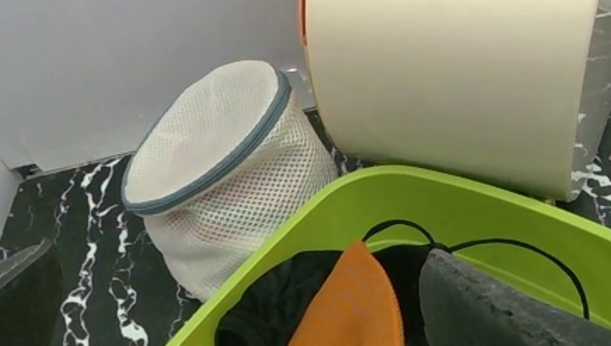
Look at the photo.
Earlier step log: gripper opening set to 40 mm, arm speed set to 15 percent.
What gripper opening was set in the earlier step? The gripper opening was set to 40 mm.
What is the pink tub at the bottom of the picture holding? The tub is green, and it holds dark fabric.
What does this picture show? A white mesh bag with a grey-blue rim stands on a black marble-patterned surface beside a large cream-coloured rounded object and a green tub holding dark fabric, with gripper fingers in view.
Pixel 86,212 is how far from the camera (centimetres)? 60.6 cm
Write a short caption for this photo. A mesh laundry bag beside a green tub on a dark marbled surface.
